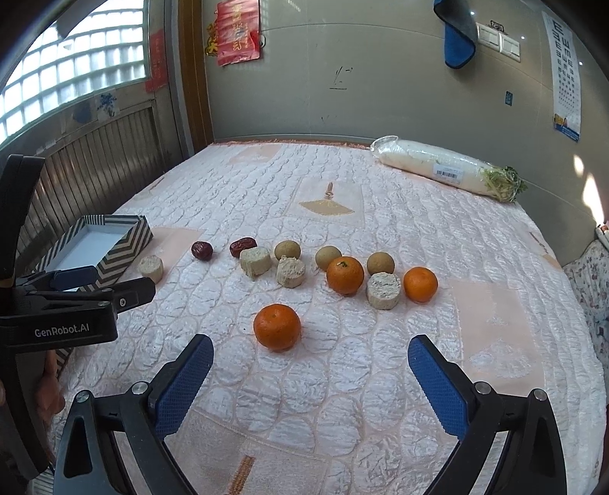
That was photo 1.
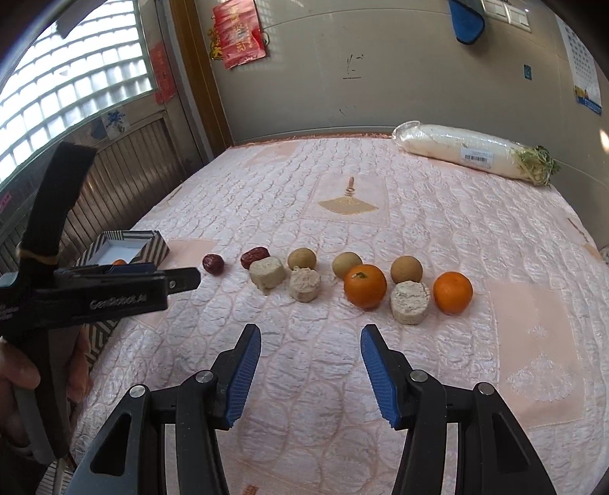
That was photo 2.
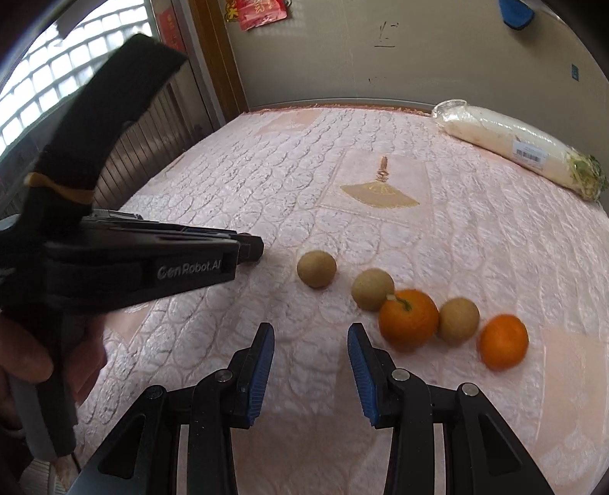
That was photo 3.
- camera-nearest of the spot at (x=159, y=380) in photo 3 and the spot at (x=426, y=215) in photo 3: the spot at (x=159, y=380) in photo 3
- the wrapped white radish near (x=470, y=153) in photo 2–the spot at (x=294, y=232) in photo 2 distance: 328 millimeters
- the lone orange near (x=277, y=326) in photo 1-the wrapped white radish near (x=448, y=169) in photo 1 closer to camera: the lone orange
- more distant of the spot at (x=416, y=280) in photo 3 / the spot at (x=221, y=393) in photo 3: the spot at (x=416, y=280) in photo 3
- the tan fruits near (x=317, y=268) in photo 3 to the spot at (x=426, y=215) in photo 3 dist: 116 millimeters
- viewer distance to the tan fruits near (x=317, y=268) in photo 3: 145 millimeters
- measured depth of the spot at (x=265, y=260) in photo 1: 223 millimeters
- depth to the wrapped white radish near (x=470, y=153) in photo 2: 306 millimeters
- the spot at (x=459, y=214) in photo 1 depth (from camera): 317 millimeters
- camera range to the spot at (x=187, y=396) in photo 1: 71 millimeters
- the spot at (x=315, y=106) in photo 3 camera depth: 495 millimeters
